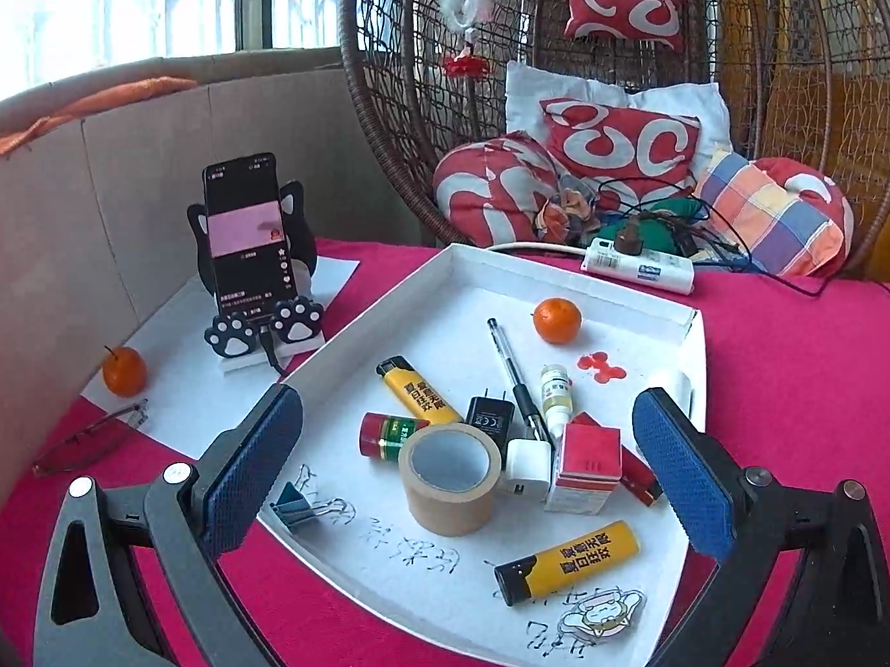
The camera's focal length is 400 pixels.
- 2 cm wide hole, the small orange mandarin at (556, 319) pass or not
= no
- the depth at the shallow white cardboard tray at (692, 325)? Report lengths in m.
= 0.317
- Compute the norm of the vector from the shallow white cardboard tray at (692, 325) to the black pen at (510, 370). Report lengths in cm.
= 17.1
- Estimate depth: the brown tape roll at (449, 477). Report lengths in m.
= 0.183
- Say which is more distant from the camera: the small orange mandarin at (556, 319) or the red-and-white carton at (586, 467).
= small orange mandarin
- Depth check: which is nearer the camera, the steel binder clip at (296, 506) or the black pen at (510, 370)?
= steel binder clip
